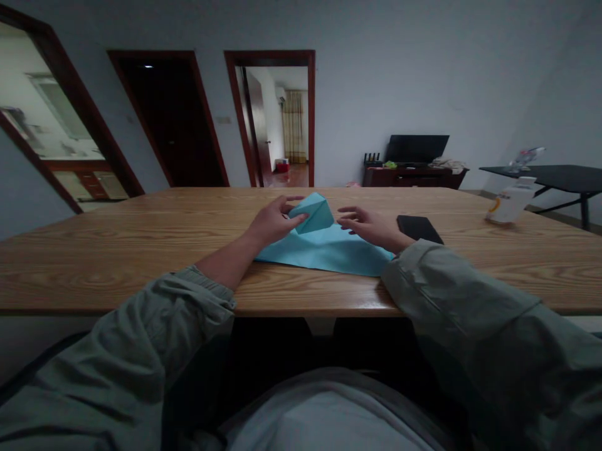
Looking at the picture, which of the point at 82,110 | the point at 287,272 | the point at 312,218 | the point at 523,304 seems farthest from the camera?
the point at 82,110

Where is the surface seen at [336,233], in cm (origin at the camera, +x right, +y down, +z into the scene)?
(8.5, 2.5, 45.6)

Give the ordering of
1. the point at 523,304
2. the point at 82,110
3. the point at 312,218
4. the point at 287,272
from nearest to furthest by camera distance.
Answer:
the point at 523,304 → the point at 287,272 → the point at 312,218 → the point at 82,110

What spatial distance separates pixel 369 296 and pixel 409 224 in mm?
292

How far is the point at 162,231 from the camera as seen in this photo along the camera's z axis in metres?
0.498

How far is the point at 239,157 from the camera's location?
8.055 feet

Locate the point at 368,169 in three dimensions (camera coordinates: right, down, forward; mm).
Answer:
(822, -899, 2299)

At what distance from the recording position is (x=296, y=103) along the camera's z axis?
14.604 ft

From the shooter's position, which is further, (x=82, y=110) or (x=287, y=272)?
(x=82, y=110)

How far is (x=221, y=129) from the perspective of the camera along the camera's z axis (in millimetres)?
2265

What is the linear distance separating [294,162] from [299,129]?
104.7 centimetres

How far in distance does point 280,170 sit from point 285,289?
3916 mm

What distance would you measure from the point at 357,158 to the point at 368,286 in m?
2.516

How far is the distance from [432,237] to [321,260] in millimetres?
252

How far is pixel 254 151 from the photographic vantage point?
246.3cm

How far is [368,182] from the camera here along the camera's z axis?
2.353m

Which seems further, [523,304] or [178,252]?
[178,252]

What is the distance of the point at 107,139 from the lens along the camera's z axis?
1829mm

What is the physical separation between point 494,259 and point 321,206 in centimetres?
34.7

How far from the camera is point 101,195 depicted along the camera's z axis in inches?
98.21

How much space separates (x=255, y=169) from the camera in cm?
259.3

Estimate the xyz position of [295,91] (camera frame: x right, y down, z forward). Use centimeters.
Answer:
(-11.4, -406.3, 440.2)
